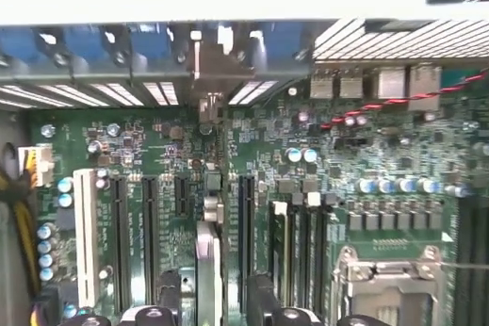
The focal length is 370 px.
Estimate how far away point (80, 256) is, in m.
0.230
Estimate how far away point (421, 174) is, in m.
0.239
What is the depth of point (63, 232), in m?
0.240
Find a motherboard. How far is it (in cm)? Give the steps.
Location: (331, 196)
Opposite edges: (40, 252), (458, 224)
Size in pixels = √((458 - 40)² + (252 - 224)²) = 419 px
Real size ≈ 27.3 cm
Distance from the camera = focal length × real size / size in pixels = 370 × 27.3 / 419 = 24.1 cm
